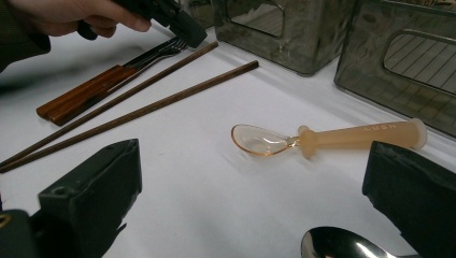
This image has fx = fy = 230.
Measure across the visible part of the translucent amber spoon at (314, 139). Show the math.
Actual span ~ 12.8 cm
Endpoints: (235, 142), (426, 135)
Span in the image = sqrt((426 - 235)**2 + (142 - 135)**2) = 191 px
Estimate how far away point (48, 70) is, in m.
0.311
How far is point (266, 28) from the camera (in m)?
0.234
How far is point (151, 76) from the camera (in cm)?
26.4
